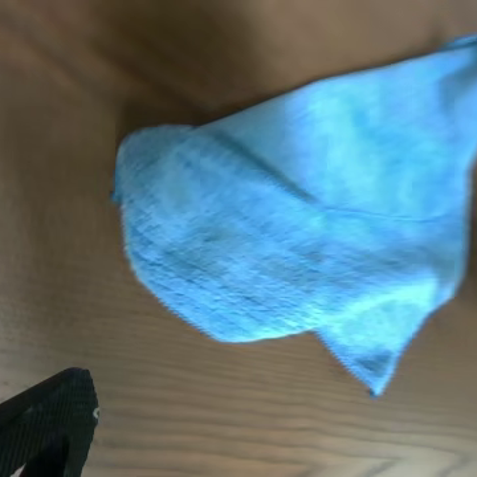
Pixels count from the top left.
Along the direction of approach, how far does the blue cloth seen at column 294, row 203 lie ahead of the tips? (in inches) I'd say 6.9in.
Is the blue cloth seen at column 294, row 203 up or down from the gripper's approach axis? The gripper should go down.
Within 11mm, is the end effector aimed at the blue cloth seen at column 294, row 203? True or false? false
